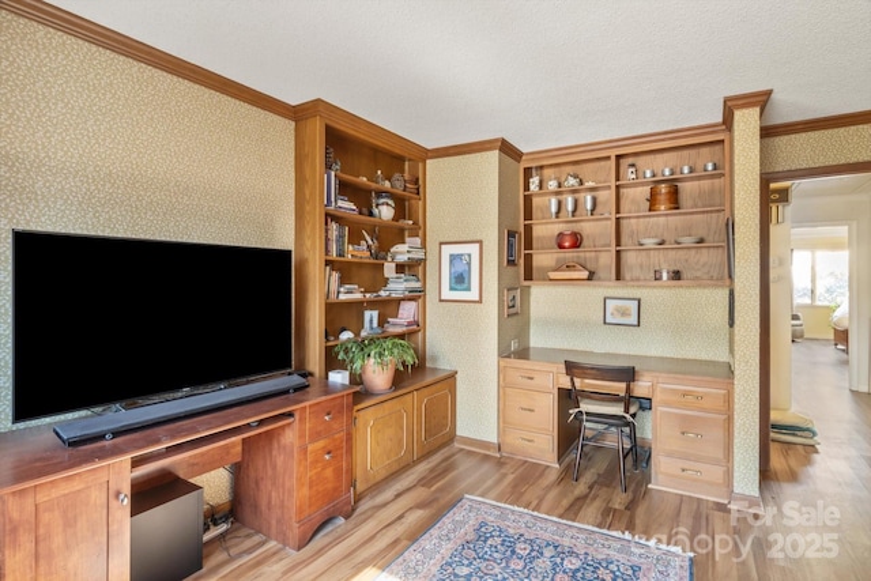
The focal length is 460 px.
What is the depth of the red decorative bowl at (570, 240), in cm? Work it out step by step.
Edge pixels: (555, 240), (583, 240)
True size ≈ 23.9 cm
Size in pixels = 583 - 555 = 28 px
Distance = focal length · true size / size in pixels = 460 · 23.9 / 28 = 392.6 cm
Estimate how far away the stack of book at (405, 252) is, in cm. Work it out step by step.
Edge pixels: (388, 252), (425, 252)
True size ≈ 30.7 cm
Size in pixels = 425 - 388 = 37 px
Distance = focal length · true size / size in pixels = 460 · 30.7 / 37 = 381.7 cm
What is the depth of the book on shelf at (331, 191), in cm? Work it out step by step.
Edge pixels: (331, 169), (331, 207)
True size ≈ 25.5 cm
Size in pixels = 207 - 169 = 38 px
Distance = focal length · true size / size in pixels = 460 · 25.5 / 38 = 308.7 cm
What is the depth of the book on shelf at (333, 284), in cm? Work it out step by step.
Edge pixels: (331, 265), (331, 300)
True size ≈ 23.6 cm
Size in pixels = 300 - 265 = 35 px
Distance = focal length · true size / size in pixels = 460 · 23.6 / 35 = 310.2 cm
